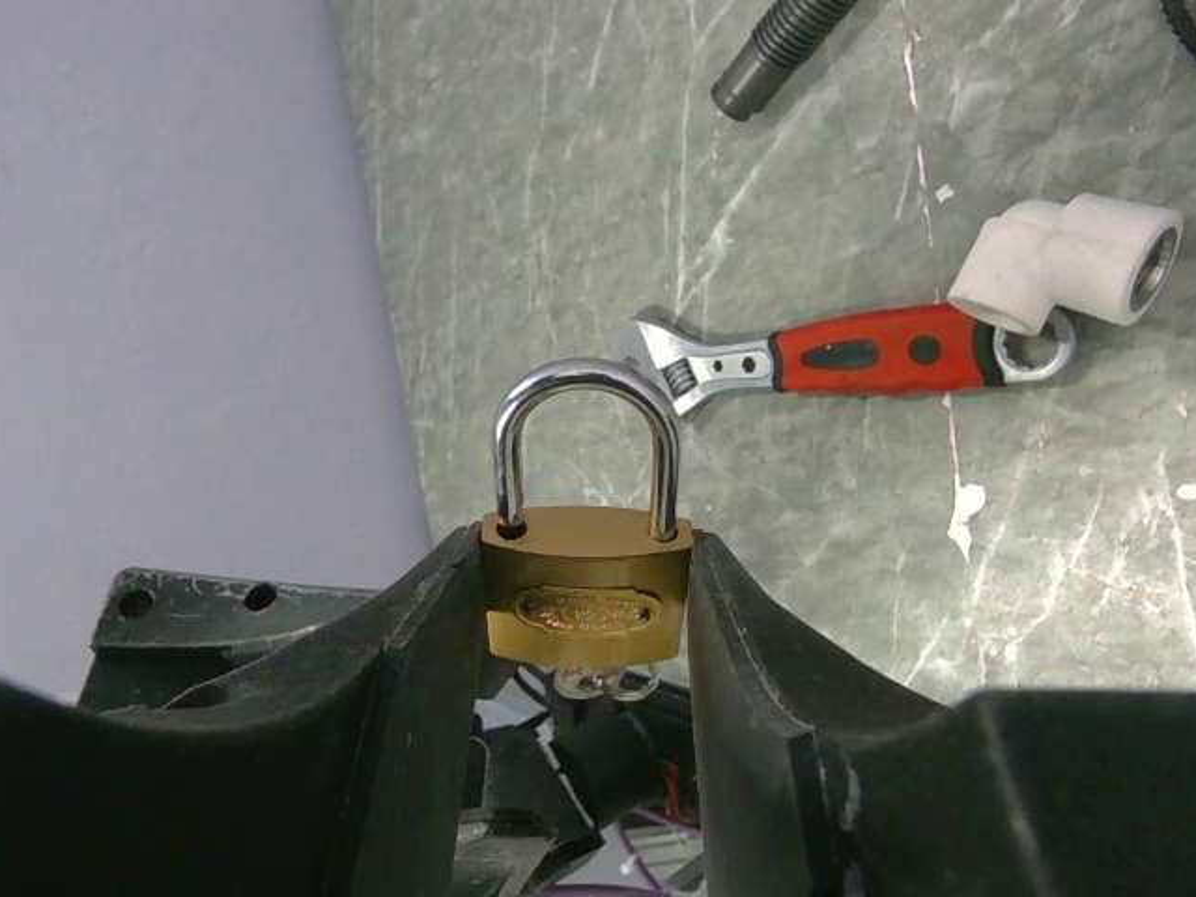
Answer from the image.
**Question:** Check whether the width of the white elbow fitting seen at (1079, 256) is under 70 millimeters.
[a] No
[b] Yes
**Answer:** b

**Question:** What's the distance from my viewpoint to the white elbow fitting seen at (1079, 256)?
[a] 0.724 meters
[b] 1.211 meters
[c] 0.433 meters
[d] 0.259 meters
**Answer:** d

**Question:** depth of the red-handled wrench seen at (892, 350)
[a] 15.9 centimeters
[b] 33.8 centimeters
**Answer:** b

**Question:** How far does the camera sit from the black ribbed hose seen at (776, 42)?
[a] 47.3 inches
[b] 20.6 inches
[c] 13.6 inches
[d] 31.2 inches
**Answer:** c

